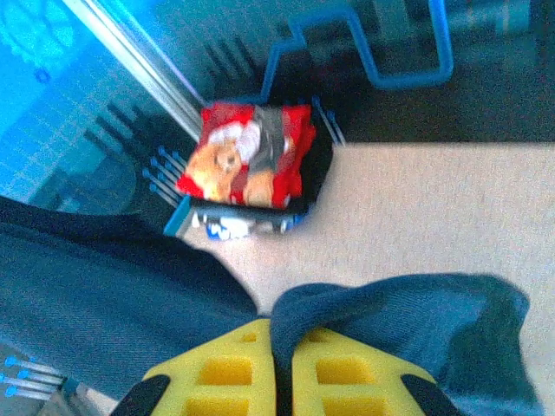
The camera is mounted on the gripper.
What's the camera depth reading for the point at (15, 24), in cm? Round it. Number only.
65

closest to cam between the point at (378, 52) and the point at (395, 166)?
point at (378, 52)

What's the camera's distance to the point at (117, 14), in cm? Round it. Number only.
73

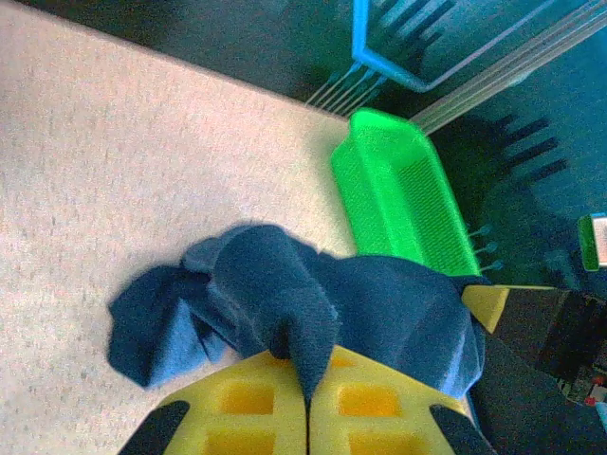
What's the camera depth reading for the point at (171, 165), in cm? Round it. Number only.
48

closest to cam between the point at (605, 317) and the point at (207, 52)?
point at (605, 317)

What's the camera's distance to the point at (567, 124), in cm? Round it. Number only.
64

